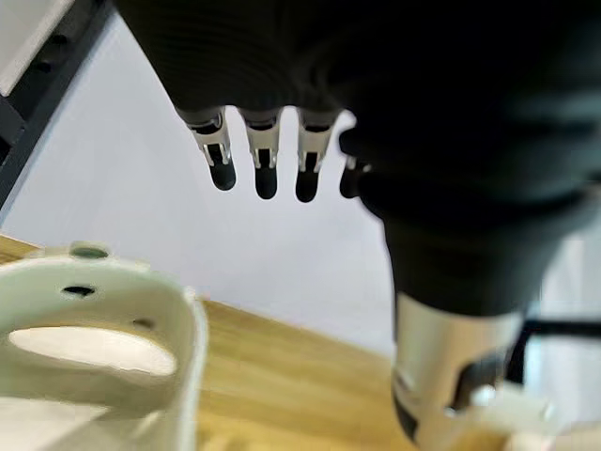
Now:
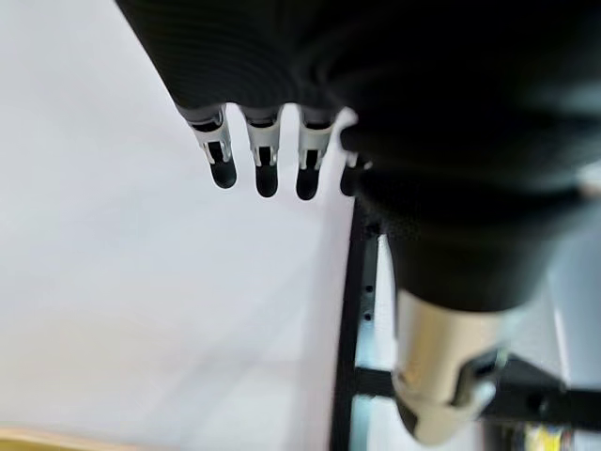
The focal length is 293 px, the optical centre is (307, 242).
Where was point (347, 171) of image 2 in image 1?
on the gripper
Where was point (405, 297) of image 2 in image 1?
on the gripper
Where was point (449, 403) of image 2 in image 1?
on the gripper
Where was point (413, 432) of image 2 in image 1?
on the gripper
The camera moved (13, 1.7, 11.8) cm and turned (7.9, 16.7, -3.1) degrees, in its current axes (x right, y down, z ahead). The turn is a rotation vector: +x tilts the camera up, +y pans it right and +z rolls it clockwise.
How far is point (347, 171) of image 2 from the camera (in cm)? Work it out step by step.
In image 1: it moves with the camera, so can't triangulate
Estimated depth ≈ 13.3 cm
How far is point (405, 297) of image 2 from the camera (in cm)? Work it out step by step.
In image 1: it moves with the camera, so can't triangulate
Estimated depth ≈ 6.5 cm
